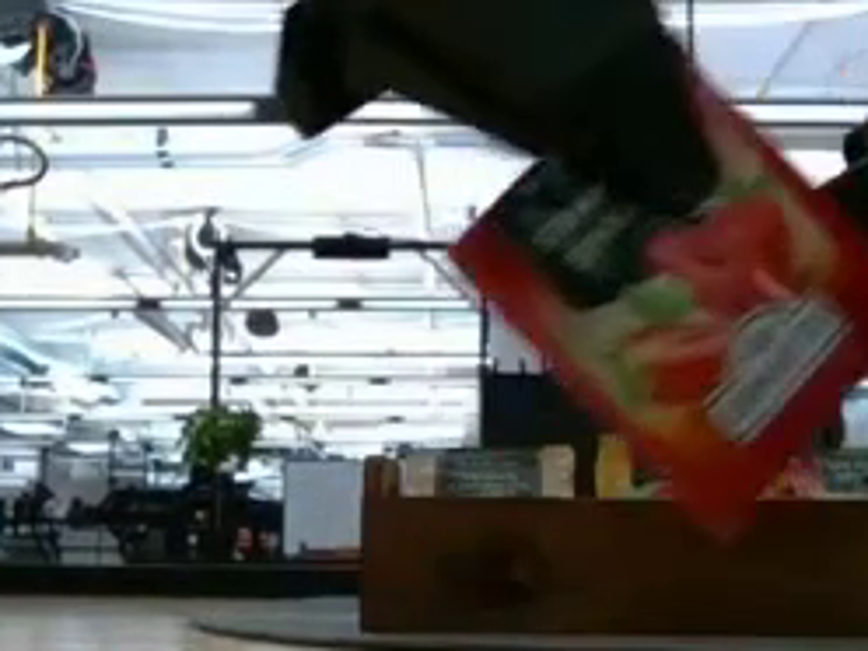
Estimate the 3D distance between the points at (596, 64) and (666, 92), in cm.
1.5
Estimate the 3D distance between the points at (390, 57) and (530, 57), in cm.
3.7
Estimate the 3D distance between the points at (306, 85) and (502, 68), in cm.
7.9
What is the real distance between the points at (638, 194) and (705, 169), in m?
0.013
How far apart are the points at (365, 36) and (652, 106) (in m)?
0.058
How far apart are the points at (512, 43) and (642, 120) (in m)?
0.028
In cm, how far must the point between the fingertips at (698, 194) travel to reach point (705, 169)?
0.6
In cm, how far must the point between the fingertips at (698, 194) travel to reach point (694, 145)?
1.0
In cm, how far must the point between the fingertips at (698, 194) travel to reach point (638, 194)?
1.1
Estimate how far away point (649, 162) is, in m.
0.211
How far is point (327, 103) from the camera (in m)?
0.273
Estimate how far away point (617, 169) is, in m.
0.216
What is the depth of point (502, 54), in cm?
20.1
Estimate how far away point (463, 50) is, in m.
0.208
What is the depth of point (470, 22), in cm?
19.9
